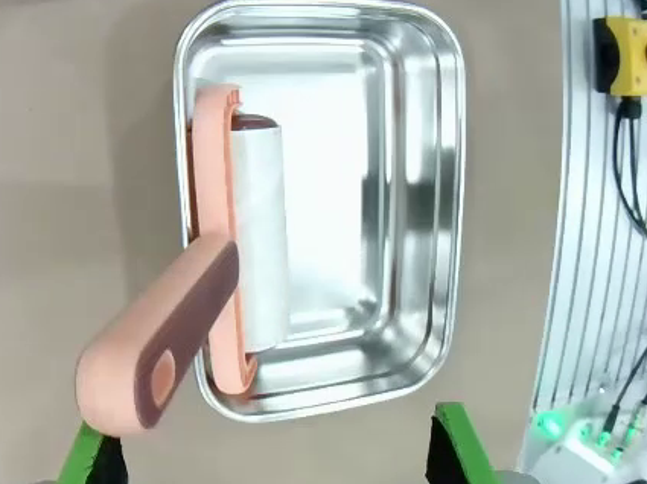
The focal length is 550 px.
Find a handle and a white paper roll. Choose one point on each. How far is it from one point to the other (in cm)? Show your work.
Handle: pixel (133, 369), depth ≈ 11.7 cm
White paper roll: pixel (258, 137), depth ≈ 22.1 cm
Offset across the image ≈ 7.9 cm
Depth offset = 22.1 − 11.7 = 10.4 cm
Total distance = √(offset across the image² + depth offset²) = √(7.9² + 10.4²) = 13.1 cm
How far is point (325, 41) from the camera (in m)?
0.257
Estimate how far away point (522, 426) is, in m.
0.378
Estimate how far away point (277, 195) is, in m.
0.236
